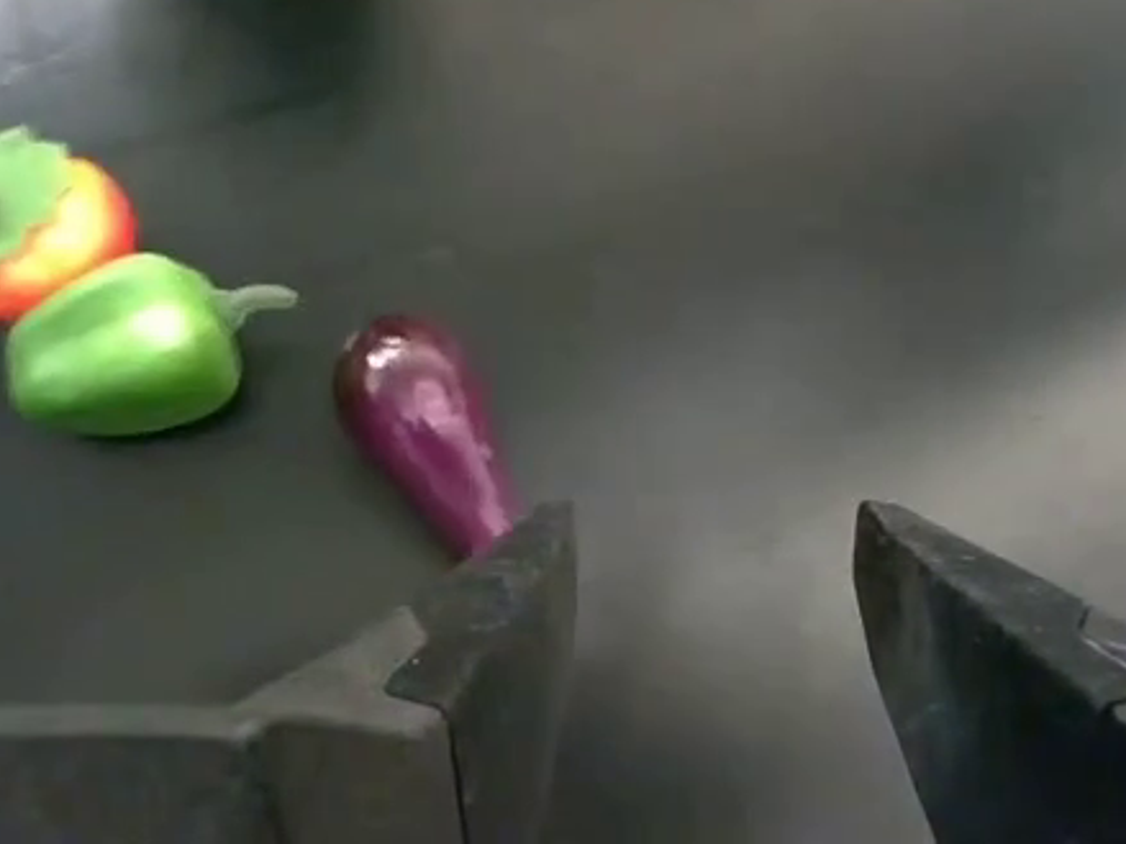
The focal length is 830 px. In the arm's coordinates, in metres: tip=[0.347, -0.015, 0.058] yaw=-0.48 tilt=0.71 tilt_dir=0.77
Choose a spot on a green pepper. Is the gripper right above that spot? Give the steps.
Green pepper: at (129, 350)
Spot straight below the gripper: (612, 579)
Gap right in the picture ≈ -0.088 m
Gap up in the picture ≈ 0.033 m
Picture right, in the arm's axes = (cos(yaw), sin(yaw)) = (cos(-0.48), sin(-0.48)) = (0.887, -0.462)
Picture up, in the arm's axes = (-sin(yaw), cos(yaw)) = (0.462, 0.887)
Move = gap right × picture right + gap up × picture up = -0.088 × (0.887, -0.462) + 0.033 × (0.462, 0.887) = (-0.063, 0.070) m
Goal = tip + move = (0.347, -0.015) + (-0.063, 0.070) = (0.284, 0.055) m
Distance to move = √((-0.063)² + 0.070²) = 0.094 m
Lined up (within 0.02 m)? 0.094 ≥ 0.02, so no
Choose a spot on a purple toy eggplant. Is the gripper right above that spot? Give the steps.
Purple toy eggplant: at (424, 424)
Spot straight below the gripper: (612, 579)
Gap right in the picture ≈ -0.040 m
Gap up in the picture ≈ 0.024 m
Picture right, in the arm's axes = (cos(yaw), sin(yaw)) = (cos(-0.48), sin(-0.48)) = (0.887, -0.462)
Picture up, in the arm's axes = (-sin(yaw), cos(yaw)) = (0.462, 0.887)
Move = gap right × picture right + gap up × picture up = -0.040 × (0.887, -0.462) + 0.024 × (0.462, 0.887) = (-0.024, 0.040) m
Goal = tip + move = (0.347, -0.015) + (-0.024, 0.040) = (0.323, 0.025) m
Distance to move = √((-0.024)² + 0.040²) = 0.047 m
Lined up (within 0.02 m)? 0.047 ≥ 0.02, so no
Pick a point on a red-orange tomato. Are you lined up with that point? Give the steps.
Red-orange tomato: at (11, 224)
Spot straight below the gripper: (612, 579)
Gap right in the picture ≈ -0.110 m
Gap up in the picture ≈ 0.054 m
Picture right, in the arm's axes = (cos(yaw), sin(yaw)) = (cos(-0.48), sin(-0.48)) = (0.887, -0.462)
Picture up, in the arm's axes = (-sin(yaw), cos(yaw)) = (0.462, 0.887)
Move = gap right × picture right + gap up × picture up = -0.110 × (0.887, -0.462) + 0.054 × (0.462, 0.887) = (-0.073, 0.099) m
Goal = tip + move = (0.347, -0.015) + (-0.073, 0.099) = (0.274, 0.084) m
Distance to move = √((-0.073)² + 0.099²) = 0.123 m
Lined up (within 0.02 m)? 0.123 ≥ 0.02, so no
